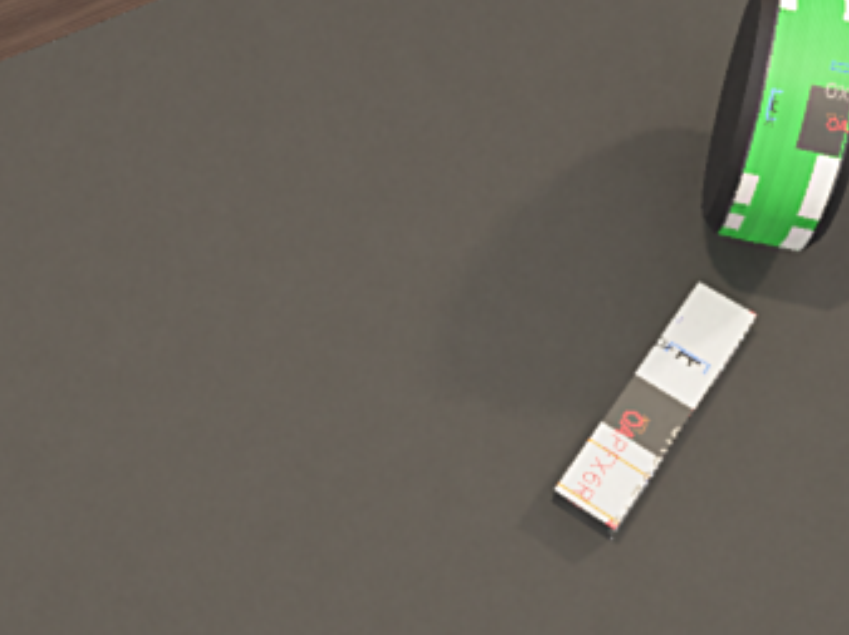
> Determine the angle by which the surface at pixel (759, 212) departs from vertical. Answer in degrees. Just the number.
2
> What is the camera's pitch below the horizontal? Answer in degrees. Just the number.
61
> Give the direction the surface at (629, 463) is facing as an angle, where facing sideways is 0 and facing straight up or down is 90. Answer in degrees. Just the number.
90
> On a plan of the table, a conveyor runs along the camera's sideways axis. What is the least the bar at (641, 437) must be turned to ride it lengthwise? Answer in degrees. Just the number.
56
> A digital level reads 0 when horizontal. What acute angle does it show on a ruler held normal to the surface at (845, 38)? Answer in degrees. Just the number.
86
